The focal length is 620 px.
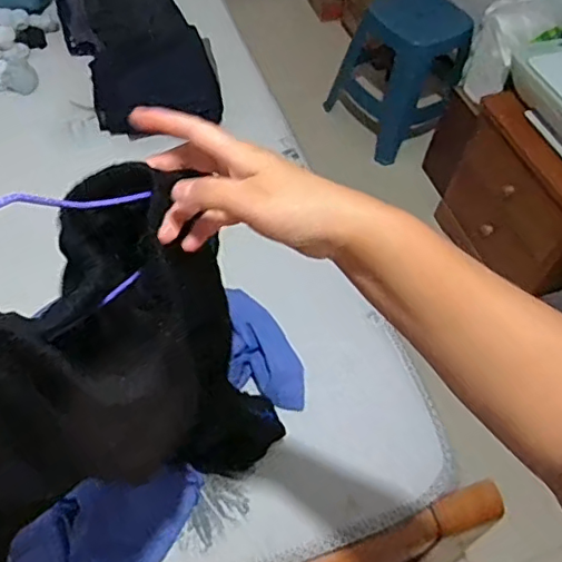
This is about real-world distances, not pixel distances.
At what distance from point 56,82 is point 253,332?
0.84m

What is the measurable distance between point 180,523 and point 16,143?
921 mm

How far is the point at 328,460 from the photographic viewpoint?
1.06 m

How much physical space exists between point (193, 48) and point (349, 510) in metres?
1.00

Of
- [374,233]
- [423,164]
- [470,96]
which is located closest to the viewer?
[374,233]

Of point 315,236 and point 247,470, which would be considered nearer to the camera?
point 315,236

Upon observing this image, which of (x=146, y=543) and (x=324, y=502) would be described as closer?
(x=146, y=543)

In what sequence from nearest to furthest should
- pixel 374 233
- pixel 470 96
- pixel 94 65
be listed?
pixel 374 233
pixel 94 65
pixel 470 96

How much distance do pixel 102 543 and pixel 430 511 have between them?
0.48 meters

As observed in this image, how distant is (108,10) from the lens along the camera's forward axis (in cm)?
145.5

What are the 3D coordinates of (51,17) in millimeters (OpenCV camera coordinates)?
(-593, -681, 1491)

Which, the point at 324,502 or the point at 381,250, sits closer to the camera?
the point at 381,250

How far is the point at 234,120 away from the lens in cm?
140.3

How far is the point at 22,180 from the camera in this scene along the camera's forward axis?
1.36m

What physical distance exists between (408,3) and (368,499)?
1.39 m

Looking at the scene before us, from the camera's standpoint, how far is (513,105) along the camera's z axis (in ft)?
4.85

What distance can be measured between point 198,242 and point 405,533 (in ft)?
2.44

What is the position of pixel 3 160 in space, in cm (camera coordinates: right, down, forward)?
(-63.5, -27.9, 137.4)

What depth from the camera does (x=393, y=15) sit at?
1.78 m

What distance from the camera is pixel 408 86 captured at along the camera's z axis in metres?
1.95

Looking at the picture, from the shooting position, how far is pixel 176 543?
0.94 metres

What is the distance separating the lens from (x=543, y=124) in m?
1.40

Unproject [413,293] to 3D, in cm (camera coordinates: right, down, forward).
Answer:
(8.3, 0.5, 40.3)
